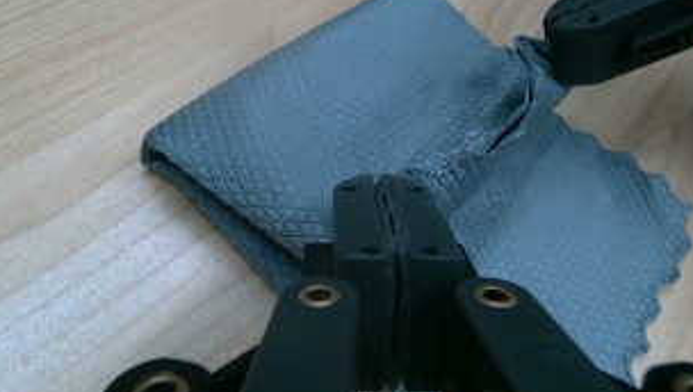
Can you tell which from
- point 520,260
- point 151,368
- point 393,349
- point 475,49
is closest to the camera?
point 151,368

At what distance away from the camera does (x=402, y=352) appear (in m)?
0.081

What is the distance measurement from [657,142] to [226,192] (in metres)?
0.173

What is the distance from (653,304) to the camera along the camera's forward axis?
152mm

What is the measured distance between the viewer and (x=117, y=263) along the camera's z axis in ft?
0.390

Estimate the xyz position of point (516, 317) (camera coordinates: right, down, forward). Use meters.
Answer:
(0.022, 0.016, 0.067)

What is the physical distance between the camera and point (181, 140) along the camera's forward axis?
108mm

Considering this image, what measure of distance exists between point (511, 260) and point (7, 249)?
0.420ft

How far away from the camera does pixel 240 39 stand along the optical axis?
16.7 cm

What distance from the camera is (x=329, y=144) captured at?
123mm

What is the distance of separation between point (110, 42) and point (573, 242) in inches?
6.19

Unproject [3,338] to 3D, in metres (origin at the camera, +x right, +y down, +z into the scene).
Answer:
(-0.075, 0.031, 0.105)

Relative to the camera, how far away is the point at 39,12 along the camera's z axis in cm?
15.2

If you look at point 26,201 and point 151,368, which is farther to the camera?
point 26,201

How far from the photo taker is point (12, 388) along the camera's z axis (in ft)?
0.329

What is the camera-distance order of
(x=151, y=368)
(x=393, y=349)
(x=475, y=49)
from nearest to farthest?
(x=151, y=368), (x=393, y=349), (x=475, y=49)

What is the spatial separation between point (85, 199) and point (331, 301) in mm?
87

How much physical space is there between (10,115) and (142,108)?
3.5 cm

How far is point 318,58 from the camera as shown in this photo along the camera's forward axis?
145 millimetres

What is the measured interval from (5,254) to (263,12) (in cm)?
11.4

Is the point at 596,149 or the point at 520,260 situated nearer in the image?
the point at 520,260

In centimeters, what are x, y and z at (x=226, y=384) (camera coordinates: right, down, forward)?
(-1.6, 2.5, 6.4)

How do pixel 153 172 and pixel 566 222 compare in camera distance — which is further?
pixel 566 222
